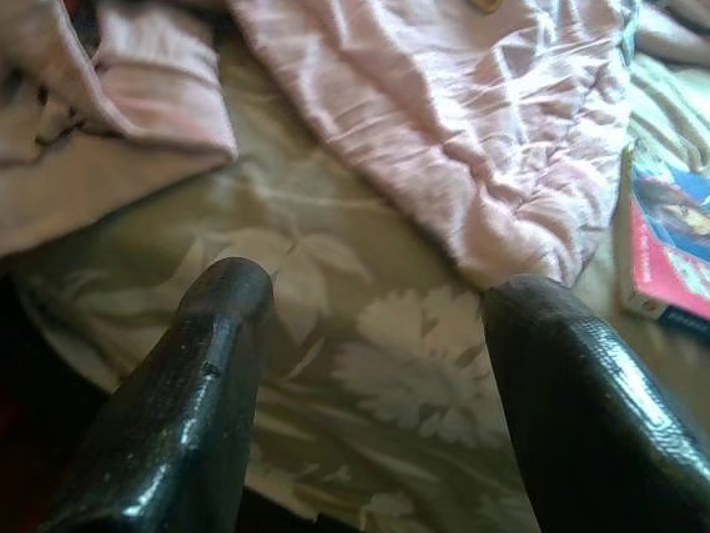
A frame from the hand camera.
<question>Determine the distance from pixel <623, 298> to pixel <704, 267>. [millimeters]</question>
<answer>They're about 62 mm apart.</answer>
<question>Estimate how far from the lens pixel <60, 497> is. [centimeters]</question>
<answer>Somewhere near 5.6 cm.</answer>
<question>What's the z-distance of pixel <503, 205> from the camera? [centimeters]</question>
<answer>That's 27.7 cm.</answer>
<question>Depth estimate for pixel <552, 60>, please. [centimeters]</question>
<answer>It's 39.0 cm away.</answer>
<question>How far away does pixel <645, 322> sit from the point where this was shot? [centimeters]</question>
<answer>The camera is 26.8 cm from pixel <645, 322>.</answer>
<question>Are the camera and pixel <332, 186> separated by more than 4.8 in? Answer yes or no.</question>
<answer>yes</answer>
